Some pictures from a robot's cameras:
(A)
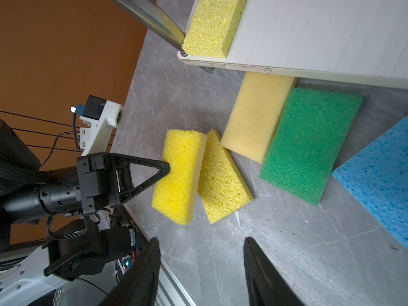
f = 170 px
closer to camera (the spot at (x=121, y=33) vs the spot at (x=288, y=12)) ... The spot at (x=288, y=12)
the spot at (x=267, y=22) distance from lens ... 0.191 m
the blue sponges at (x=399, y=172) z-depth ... 0.155 m
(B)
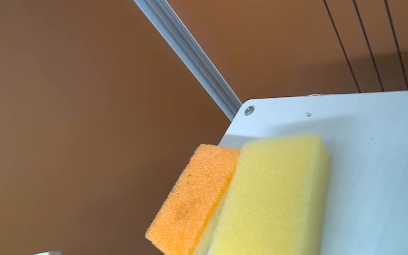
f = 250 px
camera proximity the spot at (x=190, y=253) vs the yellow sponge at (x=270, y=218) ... The yellow sponge at (x=270, y=218)
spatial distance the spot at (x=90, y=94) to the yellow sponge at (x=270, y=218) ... 0.487 m
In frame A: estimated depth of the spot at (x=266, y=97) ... 0.232 m
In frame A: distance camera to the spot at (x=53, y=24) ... 0.403 m
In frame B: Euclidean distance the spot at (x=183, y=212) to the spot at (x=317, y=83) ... 0.433 m
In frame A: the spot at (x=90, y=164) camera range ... 0.201 m
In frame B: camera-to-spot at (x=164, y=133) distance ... 0.654 m
